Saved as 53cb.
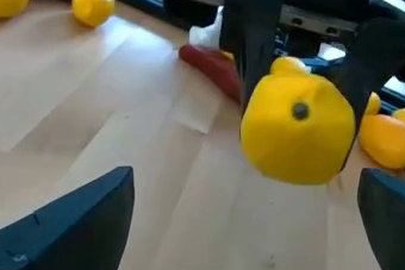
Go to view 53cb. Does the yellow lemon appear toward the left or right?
Right
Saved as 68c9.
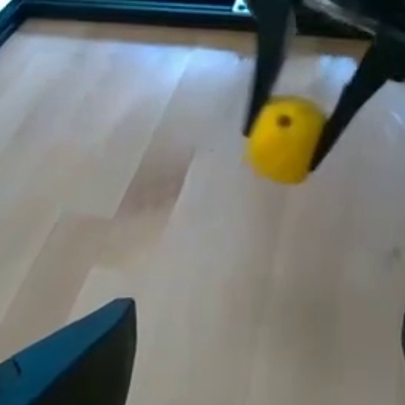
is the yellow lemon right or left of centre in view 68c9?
Right
